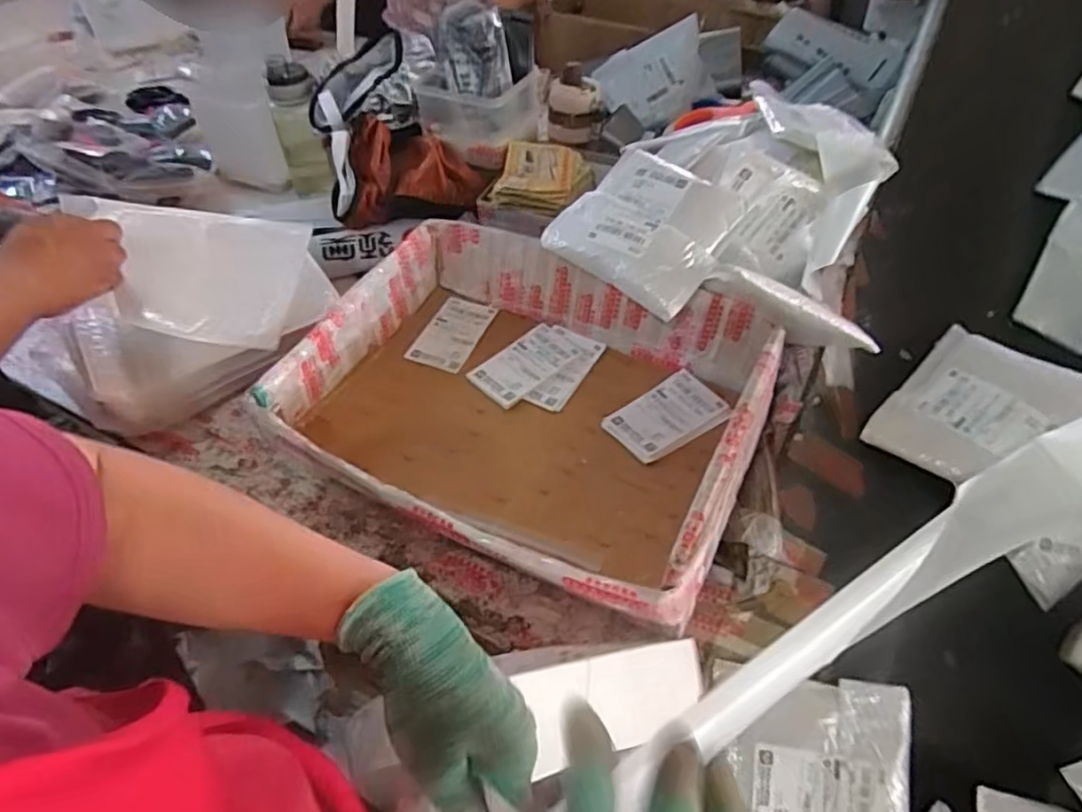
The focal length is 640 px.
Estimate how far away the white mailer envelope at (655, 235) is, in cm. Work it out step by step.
Opposite edges: (576, 199), (706, 279)
Real span ≈ 18.0 cm
Apparent span = √((706 - 576)² + (279 - 199)²) = 153 px
Depth = focal length × real span / apparent span = 640 × 18.0 / 153 = 75.3 cm
